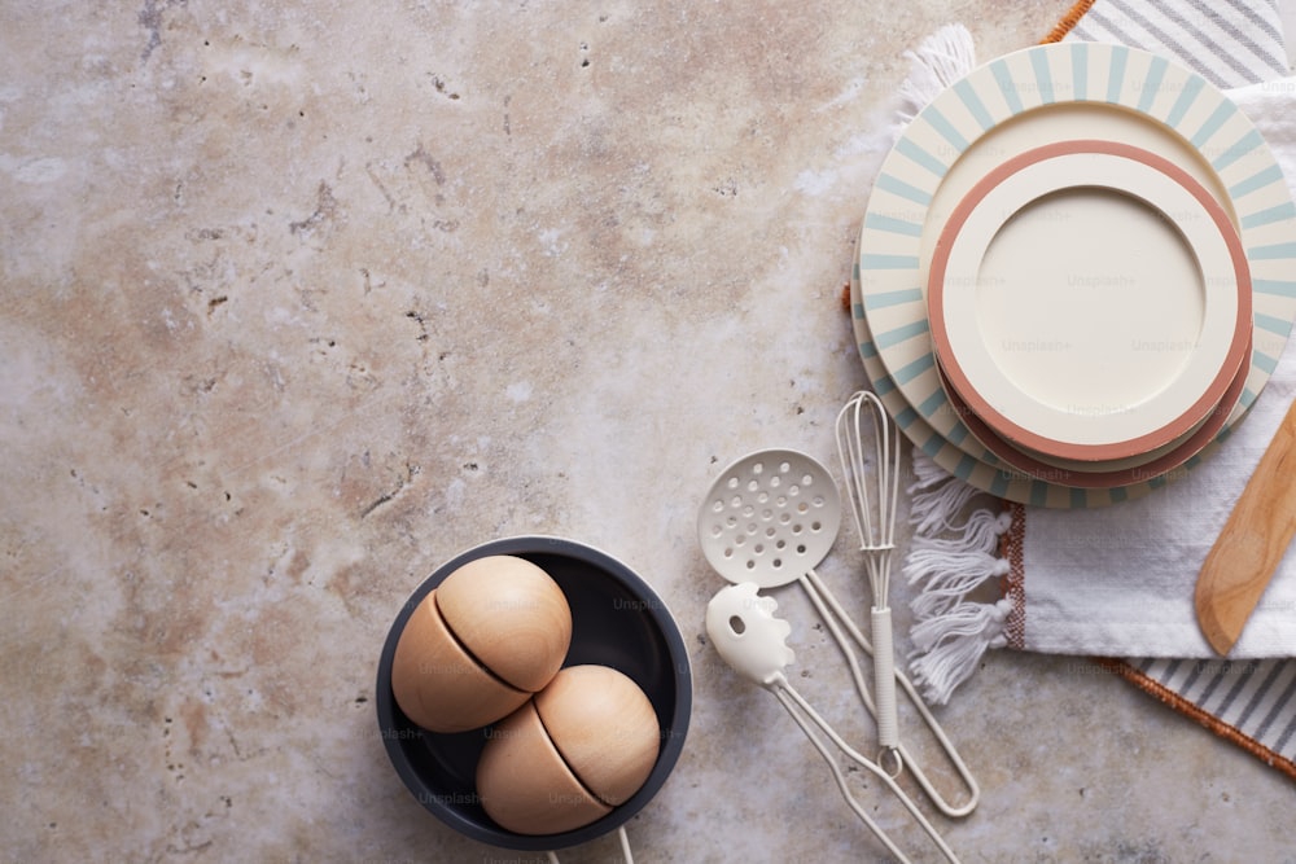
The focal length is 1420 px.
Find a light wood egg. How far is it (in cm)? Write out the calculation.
Location: (569, 753)
Edges: (489, 814), (646, 696)
Apparent span = √((646 - 489)² + (814 - 696)²) = 196 px
Physical span ≈ 5.7 cm
Distance = focal length · physical span / apparent span = 1420 · 5.7 / 196 = 41.3 cm
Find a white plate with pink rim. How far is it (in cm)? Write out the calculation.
Location: (1090, 301)
Edges: (953, 213), (1225, 389)
Apparent span = √((1225 - 953)² + (389 - 213)²) = 324 px
Physical span ≈ 9.9 cm
Distance = focal length · physical span / apparent span = 1420 · 9.9 / 324 = 43.4 cm
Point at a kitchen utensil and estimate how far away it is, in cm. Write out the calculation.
Location: (788, 548)
Edges: (734, 463), (967, 812)
Apparent span = √((967 - 734)² + (812 - 463)²) = 420 px
Physical span ≈ 13.9 cm
Distance = focal length · physical span / apparent span = 1420 · 13.9 / 420 = 47.0 cm
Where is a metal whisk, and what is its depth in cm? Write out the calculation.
Location: (874, 535)
Edges: (863, 390), (897, 771)
Apparent span = √((897 - 863)² + (771 - 390)²) = 383 px
Physical span ≈ 12.7 cm
Distance = focal length · physical span / apparent span = 1420 · 12.7 / 383 = 47.1 cm
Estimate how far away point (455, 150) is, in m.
0.478
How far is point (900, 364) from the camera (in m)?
0.454
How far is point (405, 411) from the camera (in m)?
0.476
